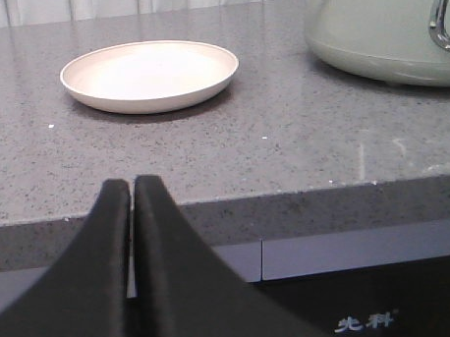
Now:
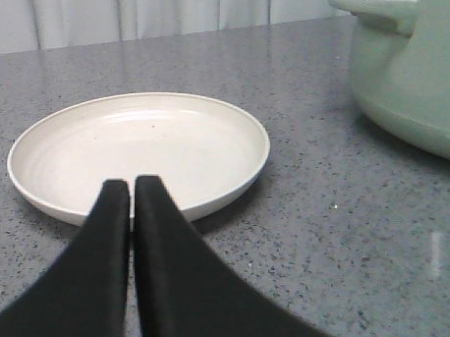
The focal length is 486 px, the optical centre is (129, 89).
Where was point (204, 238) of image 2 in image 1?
[190, 118]
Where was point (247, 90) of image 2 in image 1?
[234, 44]
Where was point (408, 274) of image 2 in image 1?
[312, 130]
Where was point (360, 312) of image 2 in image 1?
[276, 145]
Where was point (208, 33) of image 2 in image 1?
[211, 8]
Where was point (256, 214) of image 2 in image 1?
[225, 107]
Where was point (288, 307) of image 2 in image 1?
[234, 143]
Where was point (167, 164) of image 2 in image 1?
[169, 82]
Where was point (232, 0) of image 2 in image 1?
out of view
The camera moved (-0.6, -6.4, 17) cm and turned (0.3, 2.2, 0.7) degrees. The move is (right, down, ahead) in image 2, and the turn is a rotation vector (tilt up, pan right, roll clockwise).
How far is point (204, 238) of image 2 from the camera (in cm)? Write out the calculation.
Same point in image 1: (190, 118)
Lens distortion: small
Corrected for the turn = (190, 118) rotated by (-0.3, -2.2, -0.7) degrees = (172, 120)
Disparity in y = 120 - 238 = -118 px
Pixels from centre = 120 - 89 = 31 px
Depth = (focal length * move down - pixels from centre * move ahead) / disparity = (486 * (-6.4) - 31 * 17) / (-118) = (-3110.4 - 527) / (-118) = -3637.4 / (-118) = 30.8 cm
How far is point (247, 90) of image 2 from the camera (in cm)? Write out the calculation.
Same point in image 1: (234, 44)
Lens distortion: small
Corrected for the turn = (234, 44) rotated by (-0.3, -2.2, -0.7) degrees = (214, 46)
Disparity in y = 46 - 90 = -44 px
Pixels from centre = 46 - 89 = -43 px
Depth = (focal length * move down - pixels from centre * move ahead) / disparity = (486 * (-6.4) - (-43) * 17) / (-44) = (-3110.4 - (-731)) / (-44) = -2379.4 / (-44) = 54.1 cm
